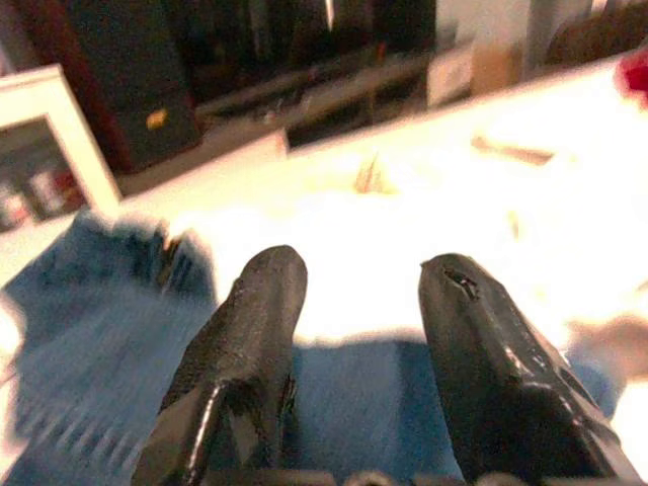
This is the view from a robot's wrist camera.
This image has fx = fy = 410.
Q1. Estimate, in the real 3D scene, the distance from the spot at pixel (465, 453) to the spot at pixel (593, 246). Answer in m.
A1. ~0.206 m

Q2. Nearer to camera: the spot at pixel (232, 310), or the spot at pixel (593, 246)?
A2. The spot at pixel (232, 310) is closest.

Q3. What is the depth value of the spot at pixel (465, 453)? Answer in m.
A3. 0.072 m from the camera.

